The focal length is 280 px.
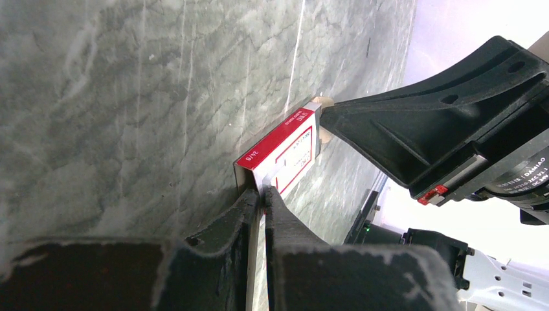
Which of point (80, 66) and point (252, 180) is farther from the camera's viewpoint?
point (252, 180)

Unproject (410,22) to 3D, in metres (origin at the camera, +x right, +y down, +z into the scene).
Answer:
(0.221, -0.217, 0.446)

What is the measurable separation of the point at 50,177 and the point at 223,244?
46 millimetres

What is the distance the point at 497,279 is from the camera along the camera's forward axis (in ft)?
1.182

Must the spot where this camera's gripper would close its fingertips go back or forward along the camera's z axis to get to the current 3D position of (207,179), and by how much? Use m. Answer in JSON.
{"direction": "back", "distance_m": 0.029}

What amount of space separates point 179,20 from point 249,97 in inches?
1.90

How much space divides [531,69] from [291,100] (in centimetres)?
12.3

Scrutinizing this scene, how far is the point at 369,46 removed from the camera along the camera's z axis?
0.276 meters

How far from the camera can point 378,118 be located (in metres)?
0.185

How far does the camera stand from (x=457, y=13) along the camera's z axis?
47.8 cm

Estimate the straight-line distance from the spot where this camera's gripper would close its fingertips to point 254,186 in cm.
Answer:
1.0

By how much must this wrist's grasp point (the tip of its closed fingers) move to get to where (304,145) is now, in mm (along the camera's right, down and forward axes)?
(25, -25, 21)

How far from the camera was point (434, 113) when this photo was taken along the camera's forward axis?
17.2cm

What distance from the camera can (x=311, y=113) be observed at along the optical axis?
17.2 centimetres

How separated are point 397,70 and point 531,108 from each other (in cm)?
32.2

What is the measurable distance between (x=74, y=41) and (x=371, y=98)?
0.167m

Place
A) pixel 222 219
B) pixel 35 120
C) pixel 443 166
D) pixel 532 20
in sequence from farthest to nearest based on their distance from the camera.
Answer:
pixel 532 20 → pixel 443 166 → pixel 222 219 → pixel 35 120

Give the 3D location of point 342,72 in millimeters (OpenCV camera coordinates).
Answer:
(56, -70, 230)

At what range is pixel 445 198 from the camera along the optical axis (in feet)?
0.595

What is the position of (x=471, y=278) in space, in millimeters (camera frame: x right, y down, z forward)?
(258, 159, 361)

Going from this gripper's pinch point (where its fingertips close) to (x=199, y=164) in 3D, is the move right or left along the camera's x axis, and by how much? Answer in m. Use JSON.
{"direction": "left", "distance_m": 0.024}

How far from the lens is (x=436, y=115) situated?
172 millimetres

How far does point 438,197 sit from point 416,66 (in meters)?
0.456

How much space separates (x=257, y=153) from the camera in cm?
13.9

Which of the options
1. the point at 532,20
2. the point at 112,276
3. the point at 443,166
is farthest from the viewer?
the point at 532,20

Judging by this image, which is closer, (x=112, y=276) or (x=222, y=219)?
(x=112, y=276)

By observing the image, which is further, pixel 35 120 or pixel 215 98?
pixel 215 98
